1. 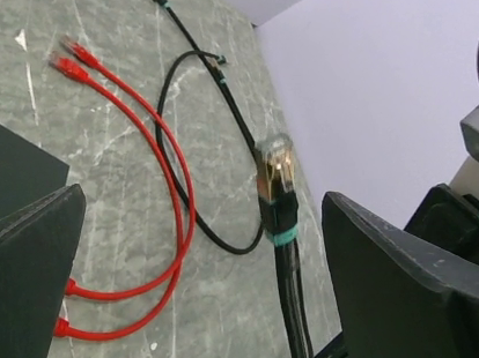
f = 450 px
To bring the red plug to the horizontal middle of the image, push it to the right.
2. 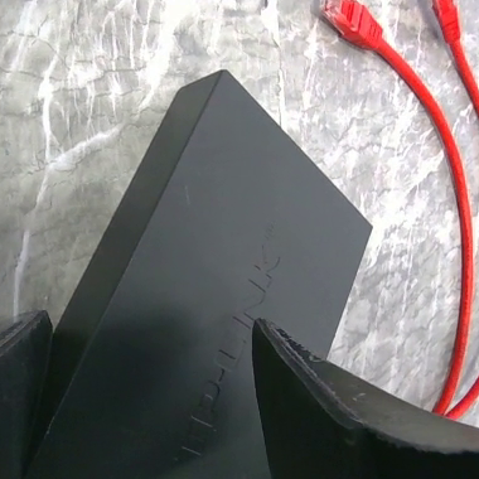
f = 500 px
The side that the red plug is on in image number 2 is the right.
